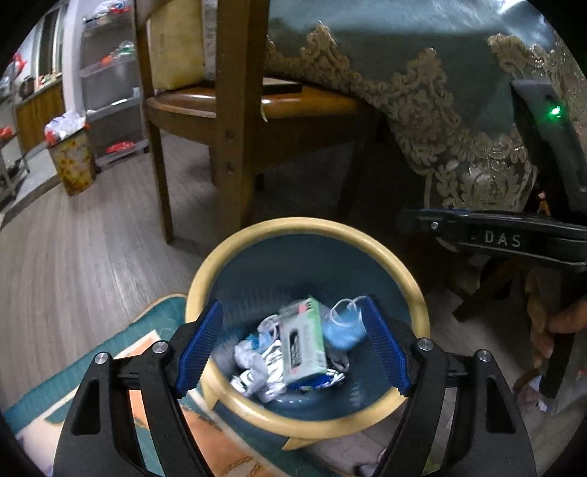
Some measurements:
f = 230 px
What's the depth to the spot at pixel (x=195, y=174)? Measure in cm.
About 84.1 cm.
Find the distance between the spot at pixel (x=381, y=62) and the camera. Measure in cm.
About 20.9 cm.
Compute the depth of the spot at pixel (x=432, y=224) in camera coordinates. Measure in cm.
About 13.3 cm.
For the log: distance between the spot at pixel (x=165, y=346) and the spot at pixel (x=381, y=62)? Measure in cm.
About 35.0 cm.
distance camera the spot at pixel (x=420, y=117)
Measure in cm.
About 24.7 cm.
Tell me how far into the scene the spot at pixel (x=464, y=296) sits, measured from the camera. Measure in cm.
About 54.6 cm.
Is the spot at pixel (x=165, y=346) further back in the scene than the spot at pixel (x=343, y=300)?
Nope.
